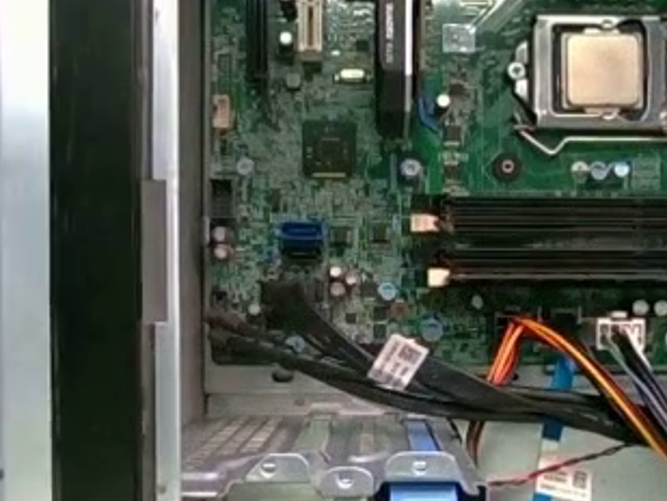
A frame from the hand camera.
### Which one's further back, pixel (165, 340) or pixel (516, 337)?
pixel (516, 337)

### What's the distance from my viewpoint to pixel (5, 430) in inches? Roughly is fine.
14

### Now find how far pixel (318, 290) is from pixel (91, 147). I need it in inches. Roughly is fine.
6

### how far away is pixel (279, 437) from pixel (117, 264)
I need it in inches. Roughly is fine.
4

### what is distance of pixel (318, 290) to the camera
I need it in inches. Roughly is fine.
13

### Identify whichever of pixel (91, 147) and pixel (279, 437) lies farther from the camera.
pixel (279, 437)

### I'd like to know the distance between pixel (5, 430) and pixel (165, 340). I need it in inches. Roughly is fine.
8

